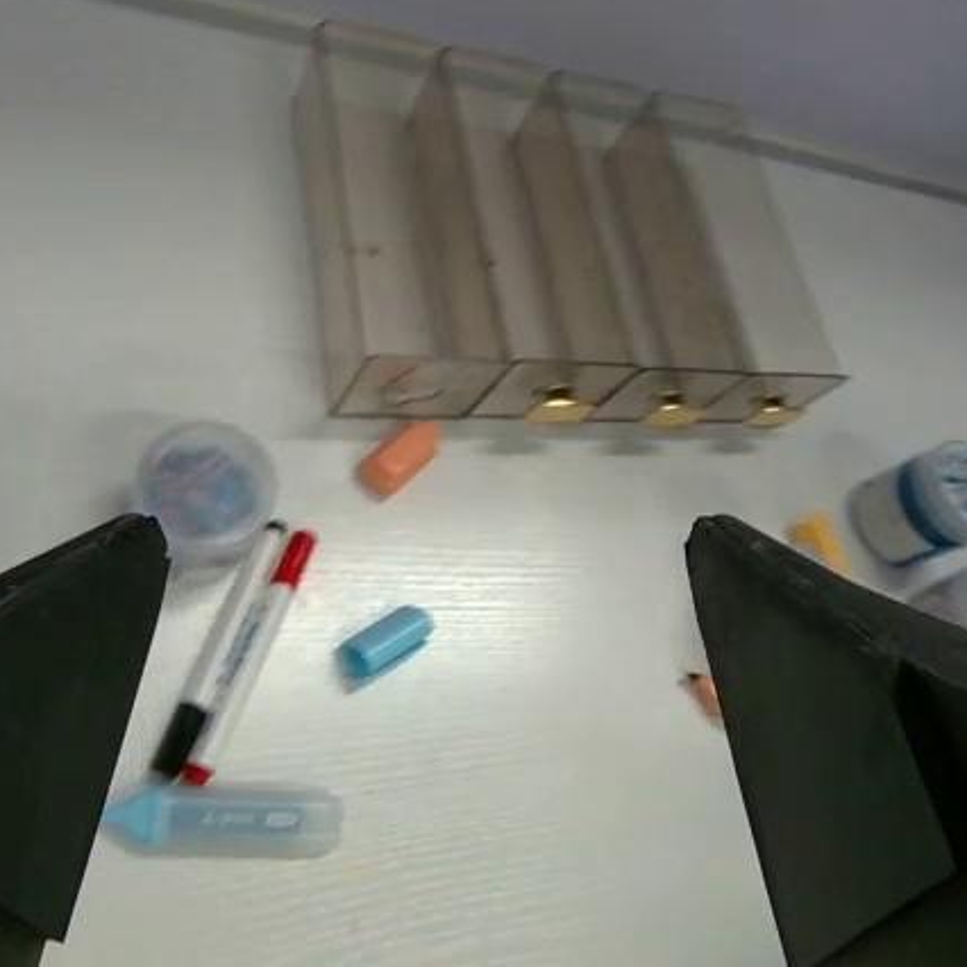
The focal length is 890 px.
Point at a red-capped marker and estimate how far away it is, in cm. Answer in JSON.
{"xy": [262, 620], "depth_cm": 40.0}
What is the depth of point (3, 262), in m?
0.431
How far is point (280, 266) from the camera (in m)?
0.494
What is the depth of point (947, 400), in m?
0.691
